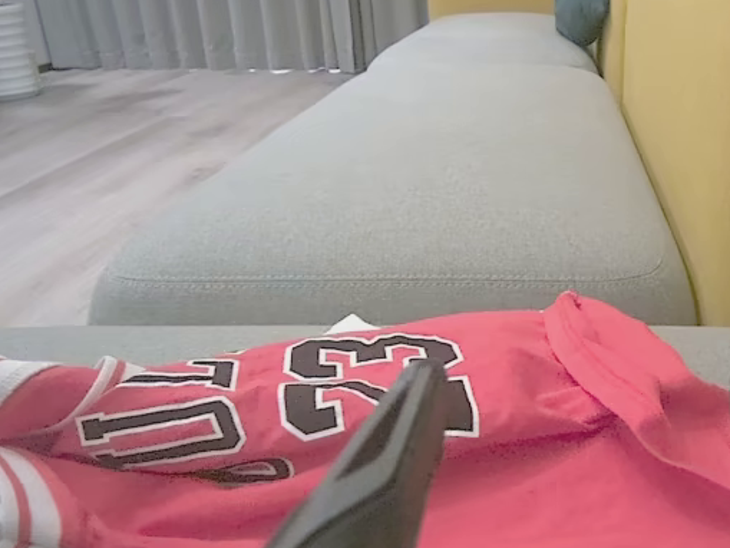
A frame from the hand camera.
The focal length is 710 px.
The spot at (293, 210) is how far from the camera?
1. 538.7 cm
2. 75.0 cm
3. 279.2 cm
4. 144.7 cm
2
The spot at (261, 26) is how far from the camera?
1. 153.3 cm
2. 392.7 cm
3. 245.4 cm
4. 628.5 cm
2
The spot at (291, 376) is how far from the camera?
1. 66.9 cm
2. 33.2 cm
2
